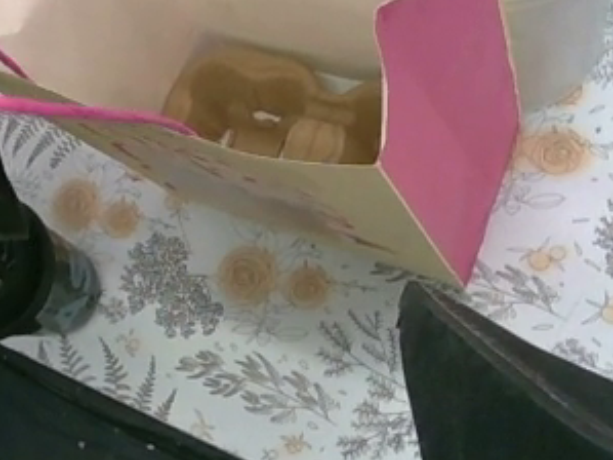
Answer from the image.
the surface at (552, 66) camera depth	45.6 cm
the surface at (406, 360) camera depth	15.0 cm
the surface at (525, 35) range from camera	41.4 cm
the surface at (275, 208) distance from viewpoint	42.8 cm
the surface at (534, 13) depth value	39.3 cm
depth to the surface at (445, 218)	36.9 cm
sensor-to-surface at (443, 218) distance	36.4 cm
